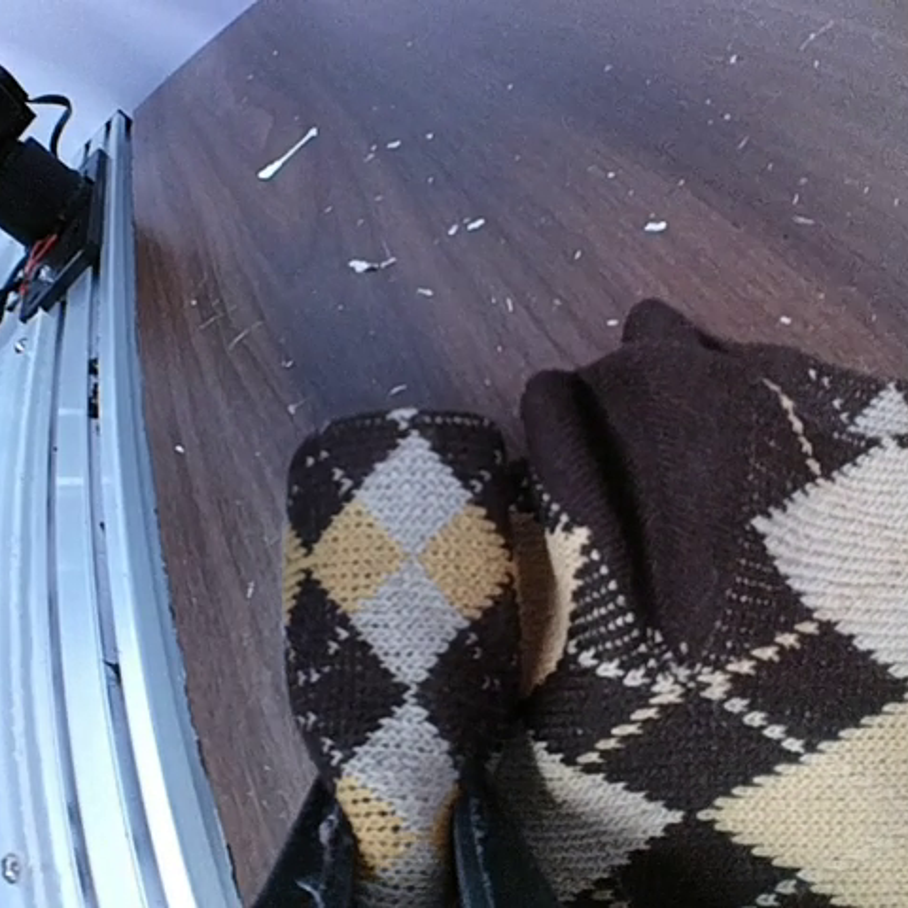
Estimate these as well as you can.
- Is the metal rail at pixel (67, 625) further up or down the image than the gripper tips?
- up
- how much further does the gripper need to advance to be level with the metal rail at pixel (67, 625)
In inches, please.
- 3.3 in
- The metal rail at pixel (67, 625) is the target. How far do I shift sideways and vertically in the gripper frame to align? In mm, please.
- left 109 mm / down 39 mm
